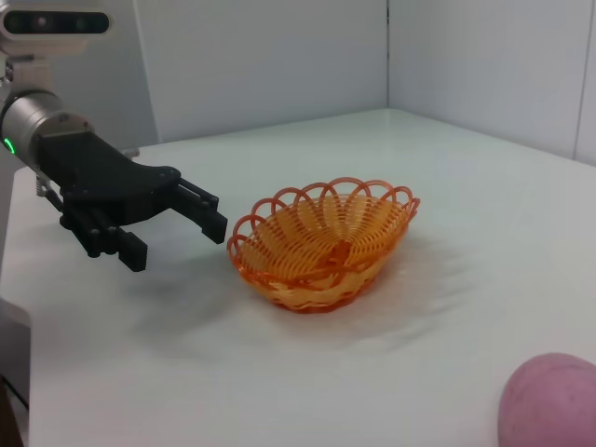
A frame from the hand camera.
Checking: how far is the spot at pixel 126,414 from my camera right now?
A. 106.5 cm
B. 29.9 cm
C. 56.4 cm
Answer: B
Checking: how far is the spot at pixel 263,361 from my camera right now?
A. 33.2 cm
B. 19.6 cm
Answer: A
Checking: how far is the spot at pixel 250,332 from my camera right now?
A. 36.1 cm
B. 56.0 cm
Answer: A
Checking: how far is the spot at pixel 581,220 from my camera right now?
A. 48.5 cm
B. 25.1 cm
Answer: A
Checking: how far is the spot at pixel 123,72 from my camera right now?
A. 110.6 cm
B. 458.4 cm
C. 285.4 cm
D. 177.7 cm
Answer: A
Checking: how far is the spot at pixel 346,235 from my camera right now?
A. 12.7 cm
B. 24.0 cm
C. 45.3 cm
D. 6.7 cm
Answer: C
